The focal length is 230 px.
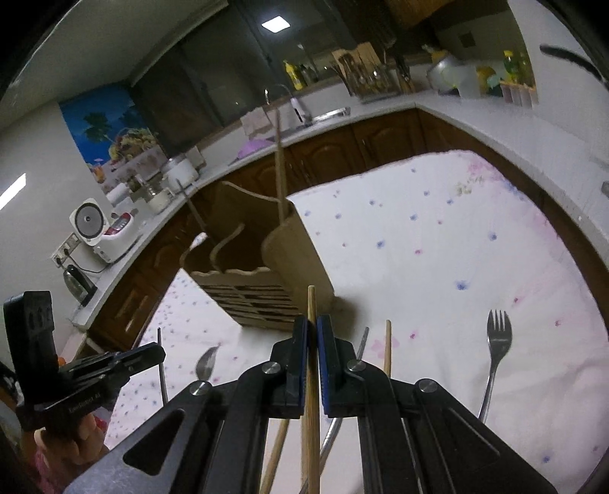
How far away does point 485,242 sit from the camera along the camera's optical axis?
0.812 feet

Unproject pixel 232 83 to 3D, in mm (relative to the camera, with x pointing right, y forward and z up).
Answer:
(-648, 1487, 1502)

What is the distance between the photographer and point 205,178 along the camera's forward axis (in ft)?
4.957

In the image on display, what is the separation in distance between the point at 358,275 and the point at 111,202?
1857mm

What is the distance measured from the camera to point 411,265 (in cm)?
28.5

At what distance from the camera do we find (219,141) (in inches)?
67.64

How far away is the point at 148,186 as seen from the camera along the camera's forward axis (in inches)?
51.54

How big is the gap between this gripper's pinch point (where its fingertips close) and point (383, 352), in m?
0.133

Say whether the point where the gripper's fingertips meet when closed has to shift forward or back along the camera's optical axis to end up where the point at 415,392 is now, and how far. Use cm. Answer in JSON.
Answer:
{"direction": "back", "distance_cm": 6.8}

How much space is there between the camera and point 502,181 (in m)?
0.302

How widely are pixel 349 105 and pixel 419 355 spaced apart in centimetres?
167.2

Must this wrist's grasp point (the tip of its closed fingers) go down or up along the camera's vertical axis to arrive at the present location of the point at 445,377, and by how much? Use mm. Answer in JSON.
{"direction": "down", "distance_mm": 72}

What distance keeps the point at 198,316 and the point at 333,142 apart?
1.076 meters

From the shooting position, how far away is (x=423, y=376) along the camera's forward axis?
0.183 m

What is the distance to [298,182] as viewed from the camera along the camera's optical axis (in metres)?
1.313

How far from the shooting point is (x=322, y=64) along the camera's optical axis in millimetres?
1283

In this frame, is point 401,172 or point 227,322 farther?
point 401,172

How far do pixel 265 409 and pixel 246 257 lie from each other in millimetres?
214

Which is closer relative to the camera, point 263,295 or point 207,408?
point 207,408

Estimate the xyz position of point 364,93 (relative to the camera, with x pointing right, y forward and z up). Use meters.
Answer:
(0.351, 1.184, 1.065)

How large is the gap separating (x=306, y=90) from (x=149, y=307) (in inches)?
66.62

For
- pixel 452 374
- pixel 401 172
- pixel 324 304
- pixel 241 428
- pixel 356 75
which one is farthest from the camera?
pixel 356 75

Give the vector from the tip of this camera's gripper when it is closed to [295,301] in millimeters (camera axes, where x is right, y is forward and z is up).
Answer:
(-14, 100, -4)

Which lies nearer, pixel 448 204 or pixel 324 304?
pixel 324 304

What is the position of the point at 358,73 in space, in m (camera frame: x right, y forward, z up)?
(0.308, 1.088, 1.170)

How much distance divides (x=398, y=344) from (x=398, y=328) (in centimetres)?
1.9

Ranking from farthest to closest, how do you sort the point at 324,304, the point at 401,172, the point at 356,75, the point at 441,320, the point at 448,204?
the point at 356,75
the point at 401,172
the point at 448,204
the point at 324,304
the point at 441,320
